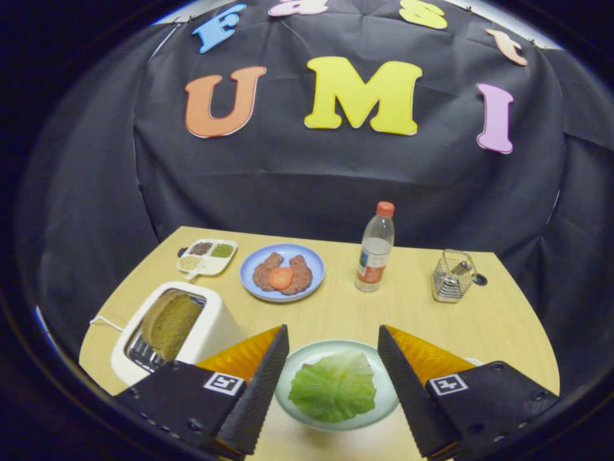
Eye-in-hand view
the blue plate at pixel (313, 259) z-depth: 22.0 inches
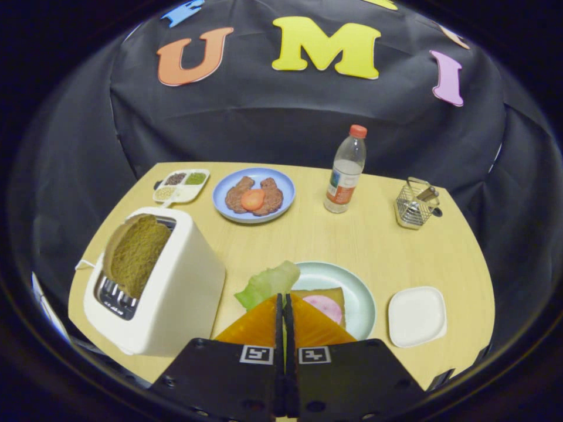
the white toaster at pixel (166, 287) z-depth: 5.6 inches
